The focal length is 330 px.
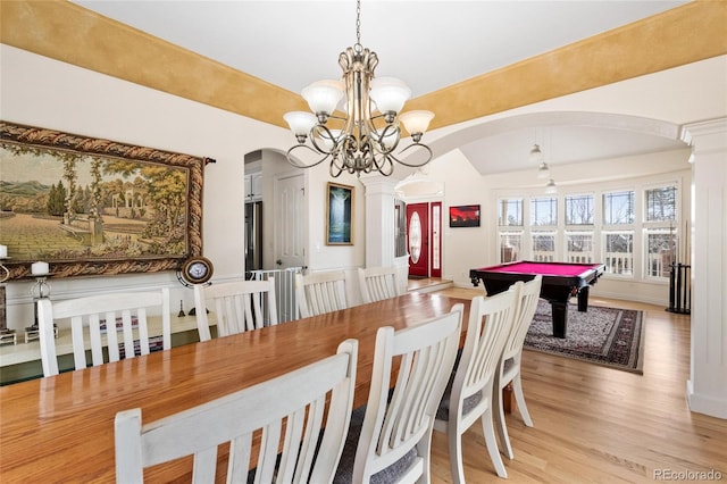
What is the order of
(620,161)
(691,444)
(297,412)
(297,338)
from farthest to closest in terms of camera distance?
1. (620,161)
2. (691,444)
3. (297,338)
4. (297,412)

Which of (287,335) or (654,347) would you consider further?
(654,347)

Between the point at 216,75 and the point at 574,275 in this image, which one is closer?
the point at 216,75

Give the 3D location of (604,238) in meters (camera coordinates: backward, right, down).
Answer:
(-6.22, 4.60, -0.08)

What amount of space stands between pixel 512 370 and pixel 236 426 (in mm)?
1892

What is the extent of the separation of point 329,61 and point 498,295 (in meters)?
2.42

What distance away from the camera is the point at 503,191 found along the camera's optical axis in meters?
7.14

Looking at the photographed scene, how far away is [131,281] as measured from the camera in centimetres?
252

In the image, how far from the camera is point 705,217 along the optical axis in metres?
2.24

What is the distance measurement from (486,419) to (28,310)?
2.84m

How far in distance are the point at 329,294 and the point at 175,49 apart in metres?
2.33

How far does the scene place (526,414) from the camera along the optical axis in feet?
6.92

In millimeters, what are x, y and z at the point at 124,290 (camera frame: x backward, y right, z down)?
(-2477, -1814, 366)

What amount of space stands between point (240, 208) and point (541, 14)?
2871 mm

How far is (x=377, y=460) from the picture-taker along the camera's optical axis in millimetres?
1022

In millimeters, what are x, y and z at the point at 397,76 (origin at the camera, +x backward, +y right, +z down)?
(-3072, 315, -1556)

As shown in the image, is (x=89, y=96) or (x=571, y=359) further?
(x=571, y=359)

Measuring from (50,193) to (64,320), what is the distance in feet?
2.79

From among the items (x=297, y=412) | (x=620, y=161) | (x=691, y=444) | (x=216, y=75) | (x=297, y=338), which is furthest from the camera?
(x=620, y=161)

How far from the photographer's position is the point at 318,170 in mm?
3861

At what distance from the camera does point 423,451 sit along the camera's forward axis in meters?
1.25

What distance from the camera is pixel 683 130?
2328 millimetres

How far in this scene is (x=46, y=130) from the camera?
6.89ft
